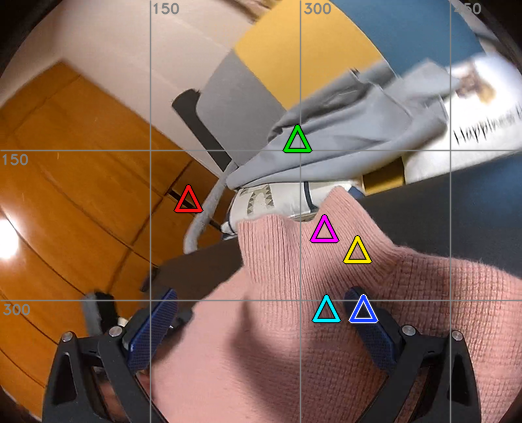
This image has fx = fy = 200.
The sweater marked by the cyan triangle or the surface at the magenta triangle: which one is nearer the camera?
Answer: sweater marked by the cyan triangle
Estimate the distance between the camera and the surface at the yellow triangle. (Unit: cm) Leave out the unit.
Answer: 12.1
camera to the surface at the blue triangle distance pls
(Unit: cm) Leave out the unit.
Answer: 7.8
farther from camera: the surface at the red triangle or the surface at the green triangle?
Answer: surface at the red triangle
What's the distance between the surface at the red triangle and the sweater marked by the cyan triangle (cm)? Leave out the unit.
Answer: 125.2
